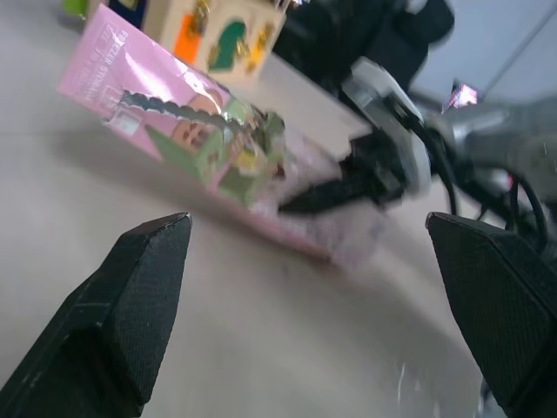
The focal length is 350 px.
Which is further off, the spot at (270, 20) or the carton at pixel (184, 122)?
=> spot at (270, 20)
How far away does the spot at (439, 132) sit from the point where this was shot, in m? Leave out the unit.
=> 0.233
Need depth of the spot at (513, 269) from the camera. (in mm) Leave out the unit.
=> 65
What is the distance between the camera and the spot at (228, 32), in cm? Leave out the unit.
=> 44.4
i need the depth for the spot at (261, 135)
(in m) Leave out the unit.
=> 0.239
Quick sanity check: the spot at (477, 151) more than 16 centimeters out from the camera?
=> Yes.
